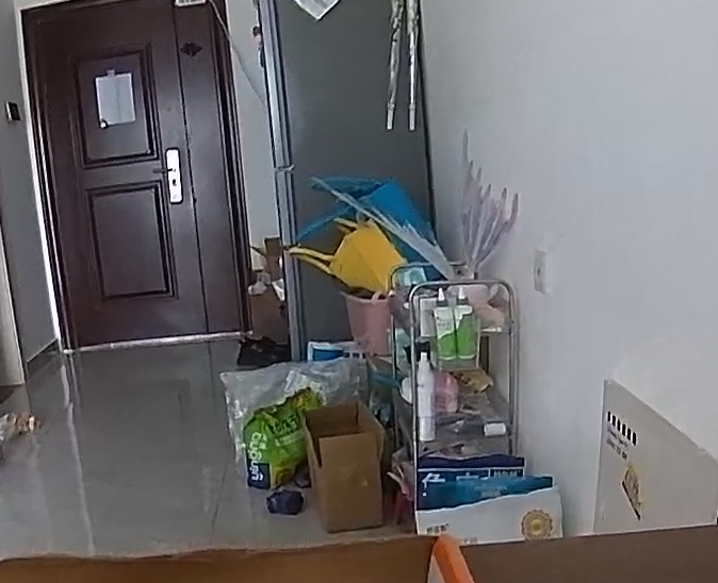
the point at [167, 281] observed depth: 15.3 feet.
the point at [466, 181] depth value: 7.9 feet.
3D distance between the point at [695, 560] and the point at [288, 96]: 8.7 feet.
